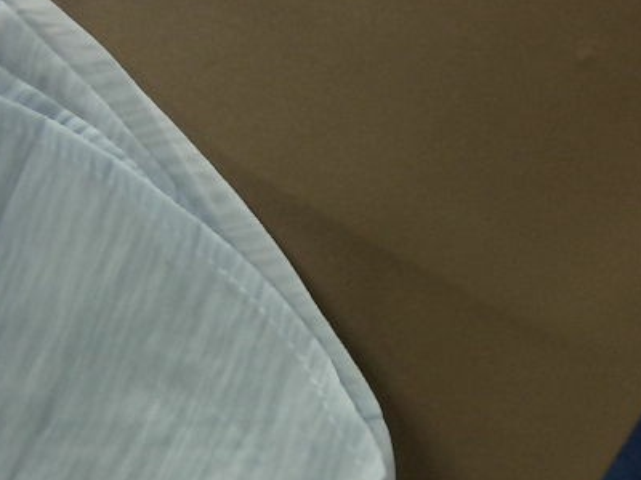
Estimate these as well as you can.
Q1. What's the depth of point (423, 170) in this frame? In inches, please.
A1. Approximately 7.5 in.

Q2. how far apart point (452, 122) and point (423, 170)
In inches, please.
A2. Approximately 0.6 in.

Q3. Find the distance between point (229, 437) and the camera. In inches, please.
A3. Approximately 7.4 in.

